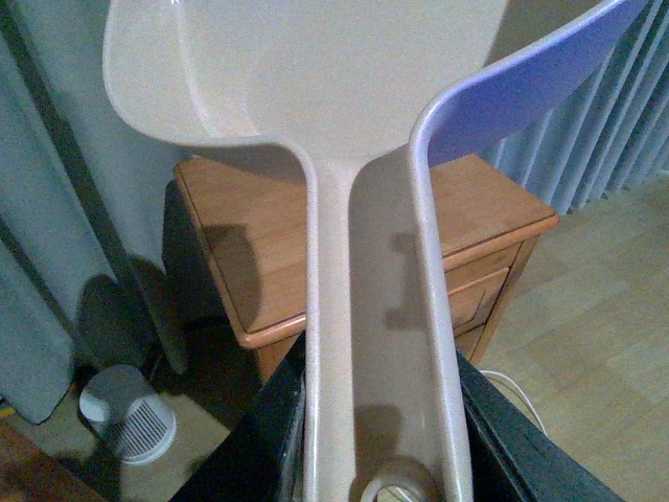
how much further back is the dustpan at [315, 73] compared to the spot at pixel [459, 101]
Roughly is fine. 11 cm
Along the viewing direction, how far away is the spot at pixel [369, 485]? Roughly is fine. 8 cm
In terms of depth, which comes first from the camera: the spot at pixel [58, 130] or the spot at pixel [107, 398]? The spot at pixel [58, 130]
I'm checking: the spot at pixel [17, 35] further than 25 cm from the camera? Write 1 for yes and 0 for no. 1
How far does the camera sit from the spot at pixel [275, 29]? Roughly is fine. 21 cm
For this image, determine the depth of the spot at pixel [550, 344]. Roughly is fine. 106 cm
